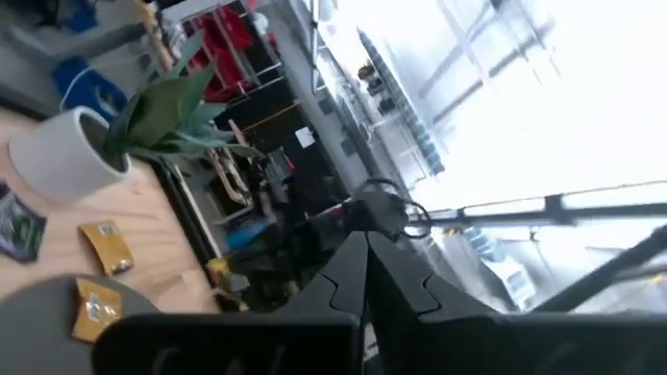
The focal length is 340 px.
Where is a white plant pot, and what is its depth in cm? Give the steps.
Position in the image: (63, 156)
Endpoints: (51, 119), (87, 195)
Span in the image = sqrt((87 - 51)^2 + (195 - 119)^2) = 84 px
Actual span: about 9.1 cm
Depth = focal length * actual span / span in the image = 340 * 9.1 / 84 = 36.8 cm
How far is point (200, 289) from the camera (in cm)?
65.8
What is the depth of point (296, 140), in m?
4.981
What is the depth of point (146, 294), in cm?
46.7
